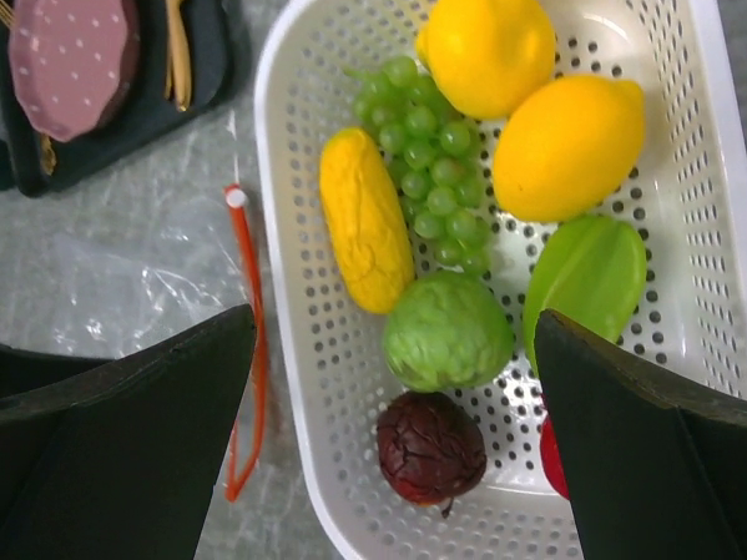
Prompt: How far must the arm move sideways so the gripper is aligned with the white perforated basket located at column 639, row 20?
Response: Right: 0.129 m.

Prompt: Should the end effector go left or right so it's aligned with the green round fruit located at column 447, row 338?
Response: Right.

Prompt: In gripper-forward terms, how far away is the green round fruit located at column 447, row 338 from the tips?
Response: 0.053 m.

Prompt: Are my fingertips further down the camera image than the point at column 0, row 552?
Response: No.

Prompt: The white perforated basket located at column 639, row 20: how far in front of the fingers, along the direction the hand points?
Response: 0.188 m.

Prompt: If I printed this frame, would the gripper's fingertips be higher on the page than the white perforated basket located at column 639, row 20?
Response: No.

